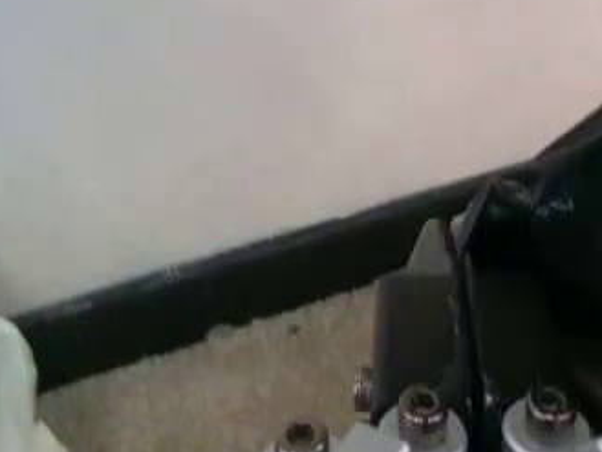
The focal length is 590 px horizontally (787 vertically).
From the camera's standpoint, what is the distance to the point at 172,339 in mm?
444

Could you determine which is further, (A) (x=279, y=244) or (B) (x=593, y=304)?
(A) (x=279, y=244)

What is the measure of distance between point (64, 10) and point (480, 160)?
0.265 meters

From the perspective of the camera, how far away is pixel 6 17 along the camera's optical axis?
346 mm

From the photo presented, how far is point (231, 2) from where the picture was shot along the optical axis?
349 mm

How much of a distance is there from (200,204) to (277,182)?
51 mm

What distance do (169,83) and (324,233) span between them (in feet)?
0.420

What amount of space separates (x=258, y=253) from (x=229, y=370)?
6.4 centimetres

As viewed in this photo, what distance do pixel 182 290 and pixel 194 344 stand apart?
34 millimetres

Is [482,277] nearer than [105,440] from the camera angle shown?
Yes

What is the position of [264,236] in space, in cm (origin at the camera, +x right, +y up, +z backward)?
(-2.4, -0.6, -42.6)

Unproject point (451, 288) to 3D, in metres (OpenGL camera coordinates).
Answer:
(0.030, -0.009, -0.116)

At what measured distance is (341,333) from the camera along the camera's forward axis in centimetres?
42.0

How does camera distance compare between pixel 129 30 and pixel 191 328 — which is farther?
pixel 191 328

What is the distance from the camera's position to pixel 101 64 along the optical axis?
361 mm

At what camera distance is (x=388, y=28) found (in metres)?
0.362

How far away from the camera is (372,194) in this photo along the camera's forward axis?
418 mm

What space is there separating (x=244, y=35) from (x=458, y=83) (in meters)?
0.137

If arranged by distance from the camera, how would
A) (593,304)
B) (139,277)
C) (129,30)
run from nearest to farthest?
(593,304)
(129,30)
(139,277)

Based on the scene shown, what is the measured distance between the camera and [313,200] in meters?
0.416

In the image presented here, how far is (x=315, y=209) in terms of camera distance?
42.0cm

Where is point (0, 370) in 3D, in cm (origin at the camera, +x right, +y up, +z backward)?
(-14.8, -5.4, -32.1)

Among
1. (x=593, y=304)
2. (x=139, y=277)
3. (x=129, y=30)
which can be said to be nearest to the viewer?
(x=593, y=304)
